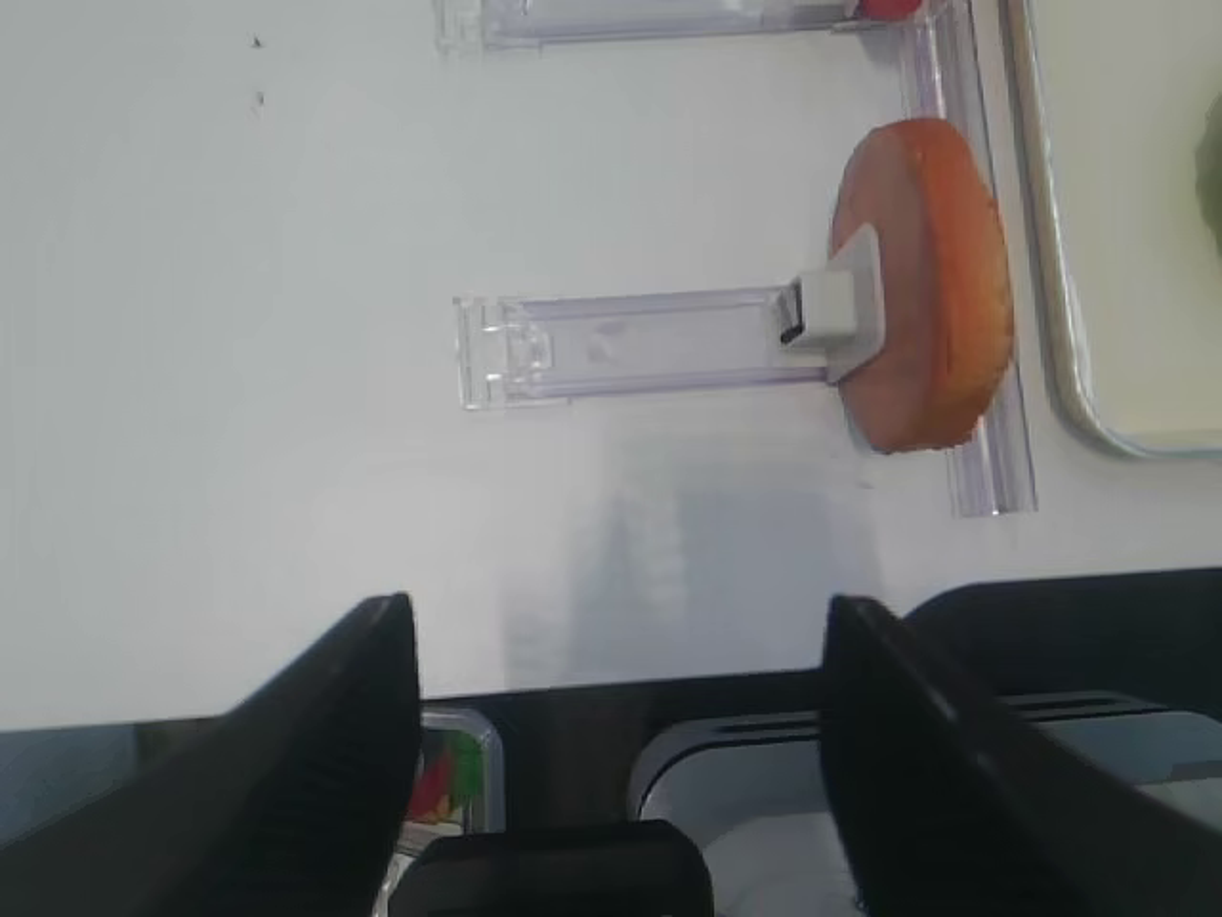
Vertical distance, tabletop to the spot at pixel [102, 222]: 0 mm
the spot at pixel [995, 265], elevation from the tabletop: 100 mm
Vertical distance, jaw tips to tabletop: 192 mm
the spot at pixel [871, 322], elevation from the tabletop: 55 mm
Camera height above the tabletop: 316 mm
